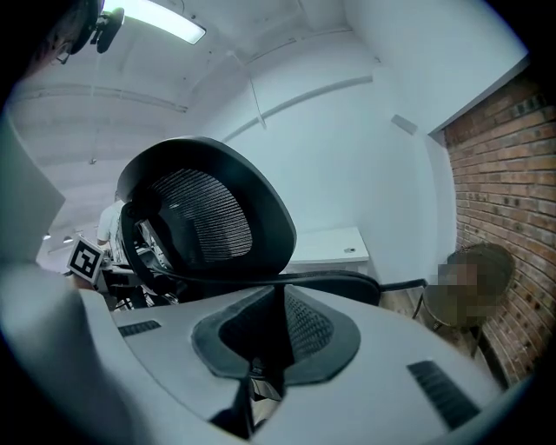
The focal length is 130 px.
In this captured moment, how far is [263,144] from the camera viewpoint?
1332mm

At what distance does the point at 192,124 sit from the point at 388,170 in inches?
115.07

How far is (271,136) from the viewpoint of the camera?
50.19 inches

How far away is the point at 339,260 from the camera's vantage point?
64.9 centimetres

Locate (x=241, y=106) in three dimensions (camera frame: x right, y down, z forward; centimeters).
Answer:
(-48.1, -145.1, 131.4)

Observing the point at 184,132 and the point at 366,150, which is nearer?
the point at 366,150

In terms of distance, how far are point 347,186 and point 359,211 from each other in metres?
0.25

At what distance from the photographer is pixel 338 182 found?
3.629ft

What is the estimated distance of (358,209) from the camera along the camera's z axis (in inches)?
42.34

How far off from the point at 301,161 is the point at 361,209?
71.9 centimetres

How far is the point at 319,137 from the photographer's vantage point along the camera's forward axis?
1.08 meters

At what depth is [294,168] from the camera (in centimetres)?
124.7

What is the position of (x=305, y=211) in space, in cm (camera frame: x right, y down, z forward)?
(25.5, -9.3, 129.8)

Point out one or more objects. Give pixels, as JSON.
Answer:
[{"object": "thin frame bar", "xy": [404, 285]}]

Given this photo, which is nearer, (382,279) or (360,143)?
(360,143)

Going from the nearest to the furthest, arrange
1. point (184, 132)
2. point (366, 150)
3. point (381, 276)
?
point (366, 150) < point (381, 276) < point (184, 132)

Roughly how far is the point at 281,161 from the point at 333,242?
37.29 inches

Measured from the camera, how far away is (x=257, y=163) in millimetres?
1415
